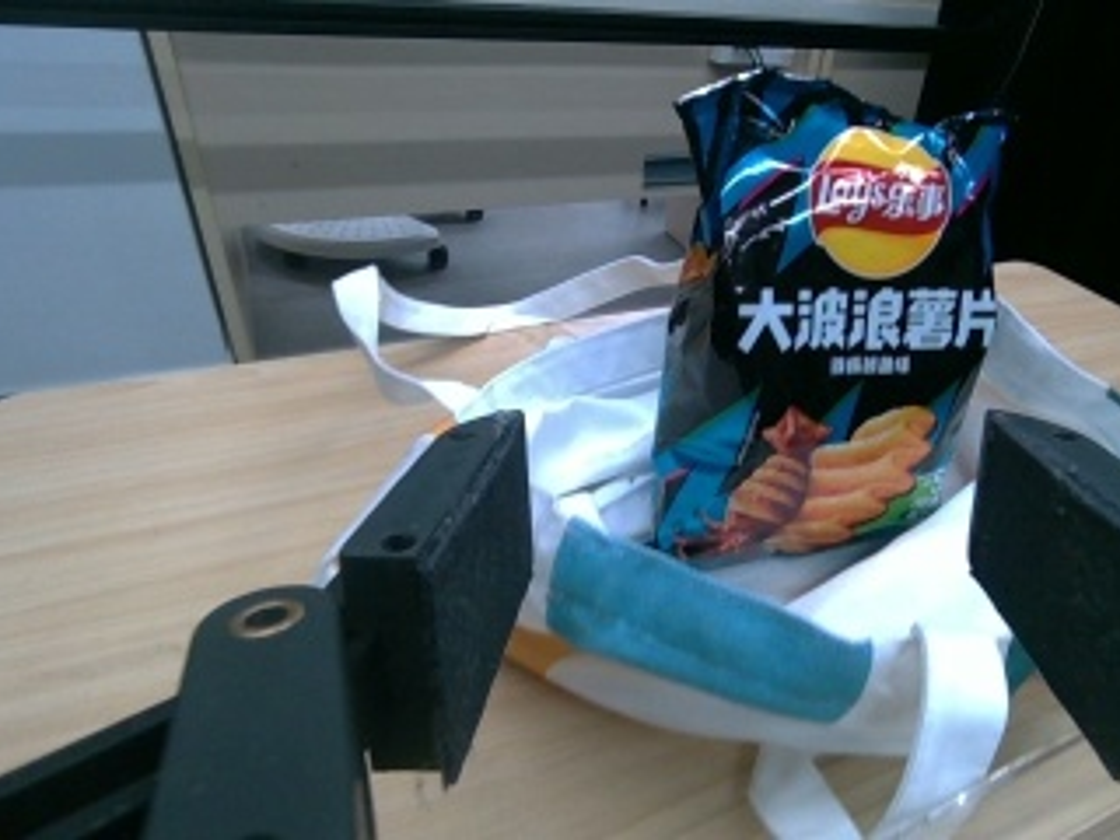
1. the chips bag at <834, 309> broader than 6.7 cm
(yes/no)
yes
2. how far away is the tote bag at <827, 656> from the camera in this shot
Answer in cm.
20.4
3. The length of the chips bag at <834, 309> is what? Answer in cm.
18.2
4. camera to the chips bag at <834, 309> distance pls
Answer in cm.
28.4
